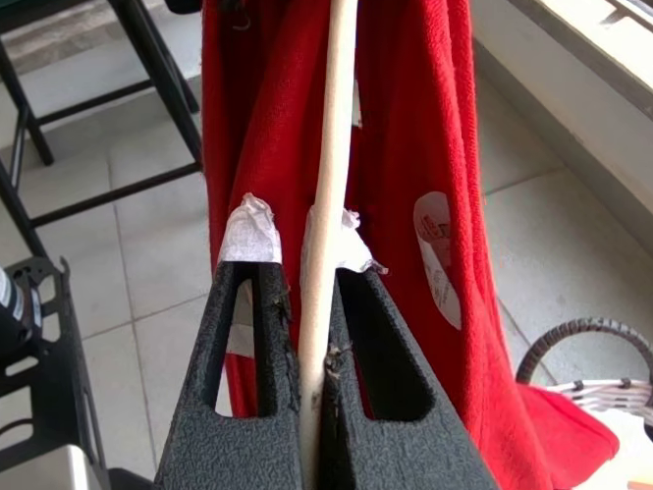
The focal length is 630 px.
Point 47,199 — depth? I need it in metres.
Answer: Close to 1.45 meters.
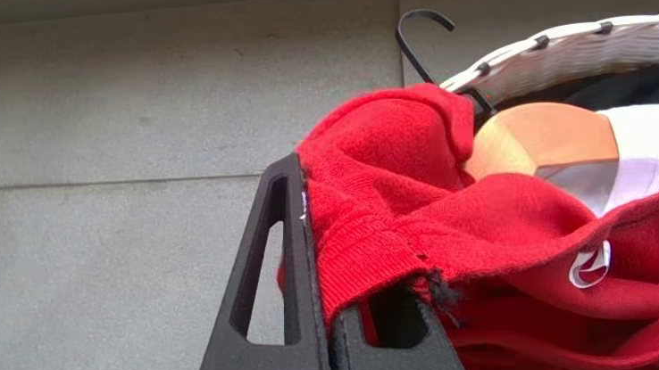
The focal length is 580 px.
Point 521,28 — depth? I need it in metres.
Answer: Close to 0.75 meters.
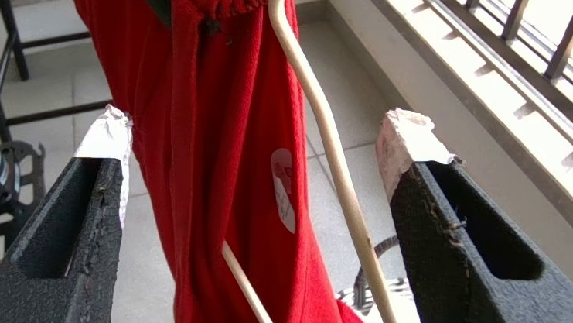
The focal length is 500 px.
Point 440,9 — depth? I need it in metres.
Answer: Close to 1.20 meters.
